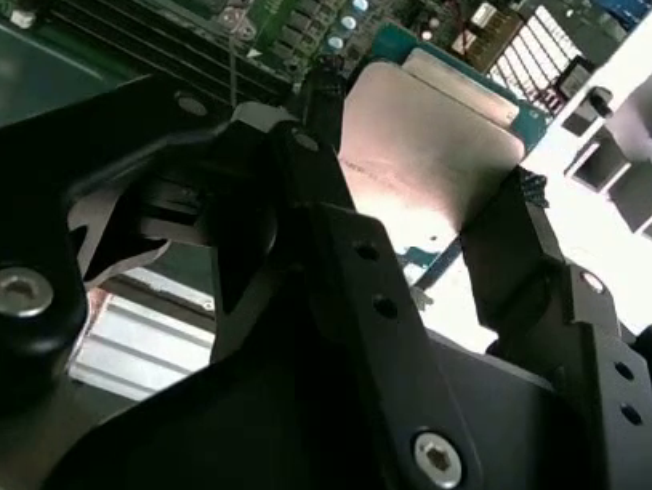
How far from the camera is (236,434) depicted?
66 mm

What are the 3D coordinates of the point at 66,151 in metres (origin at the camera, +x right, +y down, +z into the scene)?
(-0.034, -0.013, 0.086)

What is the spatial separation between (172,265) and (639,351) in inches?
16.58

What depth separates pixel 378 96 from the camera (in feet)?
0.439

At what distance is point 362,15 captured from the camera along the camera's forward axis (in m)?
0.343

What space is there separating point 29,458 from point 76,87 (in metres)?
0.342

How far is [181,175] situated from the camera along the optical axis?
10.2cm

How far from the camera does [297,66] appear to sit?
14.35 inches

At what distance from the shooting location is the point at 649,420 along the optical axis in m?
0.084

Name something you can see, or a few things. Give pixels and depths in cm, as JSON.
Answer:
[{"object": "cpu", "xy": [423, 146], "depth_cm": 14.1}]

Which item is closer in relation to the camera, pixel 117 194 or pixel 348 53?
pixel 117 194

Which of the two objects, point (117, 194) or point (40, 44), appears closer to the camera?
point (117, 194)

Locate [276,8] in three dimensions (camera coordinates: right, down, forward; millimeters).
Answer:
(-27, -130, 344)

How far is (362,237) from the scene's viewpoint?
0.088 metres

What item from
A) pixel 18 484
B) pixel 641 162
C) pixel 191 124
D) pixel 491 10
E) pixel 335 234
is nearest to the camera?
pixel 18 484

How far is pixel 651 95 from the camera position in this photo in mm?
383

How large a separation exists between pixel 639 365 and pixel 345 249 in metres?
0.050

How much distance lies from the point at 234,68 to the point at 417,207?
0.243 metres
